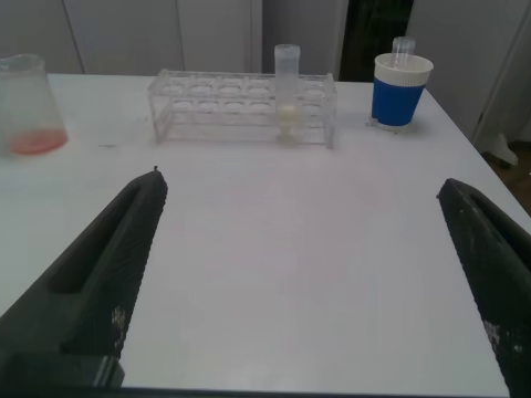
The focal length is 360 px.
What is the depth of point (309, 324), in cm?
28.1
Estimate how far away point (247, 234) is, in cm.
35.4
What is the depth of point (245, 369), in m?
0.254
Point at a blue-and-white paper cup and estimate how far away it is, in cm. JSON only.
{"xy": [399, 83], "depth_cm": 47.8}
